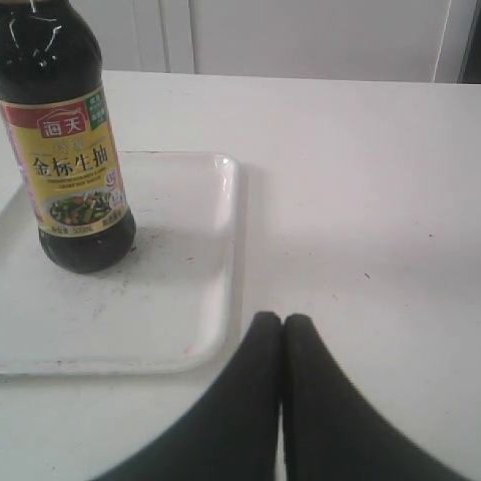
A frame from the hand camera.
**Question:** Where does the bottle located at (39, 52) sit laterally compared with the fingertips (cm)?
**Answer:** Left by 13.0 cm.

**Question:** Where does the tray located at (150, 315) sit laterally compared with the fingertips (cm)?
**Answer:** Left by 8.6 cm.

**Question:** As viewed from the wrist camera, by how much is the bottle above or below the gripper's line (cm)?
**Answer:** Up by 6.2 cm.

**Question:** How far forward, along the gripper's axis, is the tray from the tips of the jaws (cm)?
**Answer:** 19.2 cm.

**Question:** Depth estimate for the bottle, please. Use cm.
**Answer:** 27.3 cm.

